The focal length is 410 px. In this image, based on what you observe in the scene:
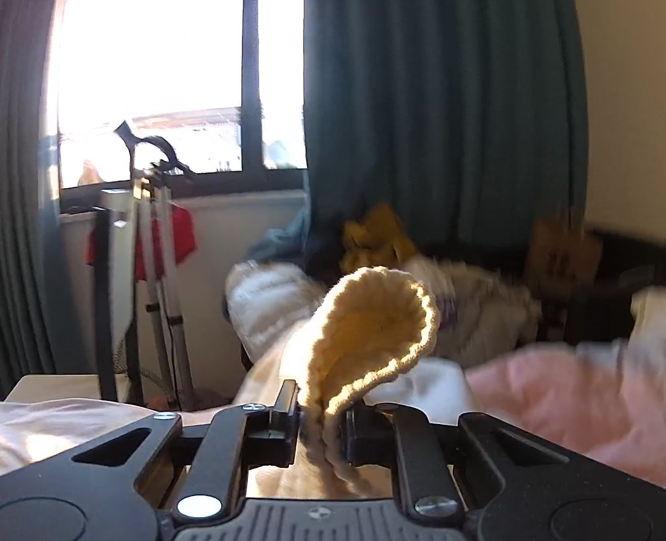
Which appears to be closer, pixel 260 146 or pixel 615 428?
pixel 615 428

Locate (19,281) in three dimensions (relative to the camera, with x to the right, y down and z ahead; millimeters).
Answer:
(-1230, 27, 1248)

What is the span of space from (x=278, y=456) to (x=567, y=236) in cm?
168.6

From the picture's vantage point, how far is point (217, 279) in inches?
57.90

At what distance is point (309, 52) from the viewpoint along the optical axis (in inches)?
50.05

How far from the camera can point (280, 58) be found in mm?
1534

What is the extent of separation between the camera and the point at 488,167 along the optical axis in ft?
5.376

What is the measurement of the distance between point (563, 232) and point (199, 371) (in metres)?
1.551

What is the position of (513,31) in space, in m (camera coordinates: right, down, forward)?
(0.849, -1.123, 1.525)

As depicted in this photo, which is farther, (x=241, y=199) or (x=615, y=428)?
(x=241, y=199)

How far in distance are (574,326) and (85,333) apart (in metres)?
1.776

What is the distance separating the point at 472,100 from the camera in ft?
4.997

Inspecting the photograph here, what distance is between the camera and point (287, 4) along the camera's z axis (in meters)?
1.472

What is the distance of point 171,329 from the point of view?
119.1cm

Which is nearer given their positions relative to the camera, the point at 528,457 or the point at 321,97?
the point at 528,457

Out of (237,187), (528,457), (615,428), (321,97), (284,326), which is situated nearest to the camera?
(528,457)

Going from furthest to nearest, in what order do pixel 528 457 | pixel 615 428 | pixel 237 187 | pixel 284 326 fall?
pixel 237 187
pixel 284 326
pixel 615 428
pixel 528 457

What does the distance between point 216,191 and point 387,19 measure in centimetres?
96.8

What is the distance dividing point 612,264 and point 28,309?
2.378 meters

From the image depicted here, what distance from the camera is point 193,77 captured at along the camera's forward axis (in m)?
1.509

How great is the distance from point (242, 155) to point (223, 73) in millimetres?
378

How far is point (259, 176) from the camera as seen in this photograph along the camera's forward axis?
158.6cm

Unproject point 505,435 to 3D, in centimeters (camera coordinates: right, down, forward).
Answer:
(4.0, 3.8, 8.3)
